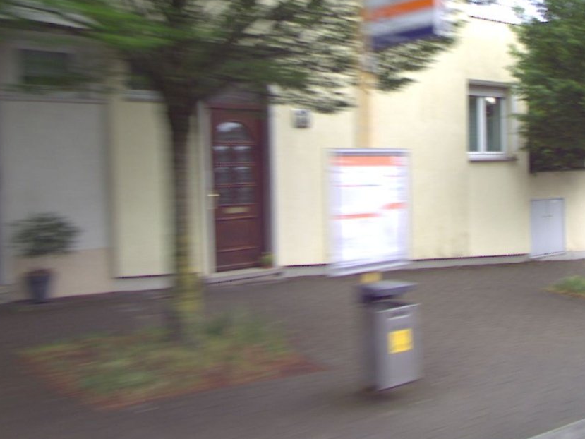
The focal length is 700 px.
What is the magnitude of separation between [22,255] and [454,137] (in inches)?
314

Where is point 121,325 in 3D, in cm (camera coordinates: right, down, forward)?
(-174, 105, 735)

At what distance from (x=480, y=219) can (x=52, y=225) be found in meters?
8.45

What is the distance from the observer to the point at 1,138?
27.4 ft

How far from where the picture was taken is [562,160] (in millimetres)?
13801

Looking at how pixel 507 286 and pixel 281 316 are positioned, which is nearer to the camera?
pixel 281 316

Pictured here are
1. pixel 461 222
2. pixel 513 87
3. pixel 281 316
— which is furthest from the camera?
pixel 461 222

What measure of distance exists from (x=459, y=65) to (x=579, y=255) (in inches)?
228

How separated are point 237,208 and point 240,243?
507 millimetres

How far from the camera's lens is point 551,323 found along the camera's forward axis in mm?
8135

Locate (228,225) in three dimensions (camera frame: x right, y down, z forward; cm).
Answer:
(-91, 8, 1031)

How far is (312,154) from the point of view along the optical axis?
11.0m

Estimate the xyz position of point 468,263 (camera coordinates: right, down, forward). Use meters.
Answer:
(3.41, 0.82, 13.31)

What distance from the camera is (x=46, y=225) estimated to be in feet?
26.8

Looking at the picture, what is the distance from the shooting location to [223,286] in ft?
32.0

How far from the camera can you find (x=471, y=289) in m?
10.5

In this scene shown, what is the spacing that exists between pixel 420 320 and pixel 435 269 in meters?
4.46

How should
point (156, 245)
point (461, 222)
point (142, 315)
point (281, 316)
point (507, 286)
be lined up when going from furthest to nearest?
1. point (461, 222)
2. point (507, 286)
3. point (156, 245)
4. point (281, 316)
5. point (142, 315)

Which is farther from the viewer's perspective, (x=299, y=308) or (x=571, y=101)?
(x=571, y=101)

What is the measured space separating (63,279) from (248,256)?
8.99ft

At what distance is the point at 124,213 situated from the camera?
907 centimetres

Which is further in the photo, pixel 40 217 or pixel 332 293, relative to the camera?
pixel 332 293

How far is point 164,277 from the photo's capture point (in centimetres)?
967
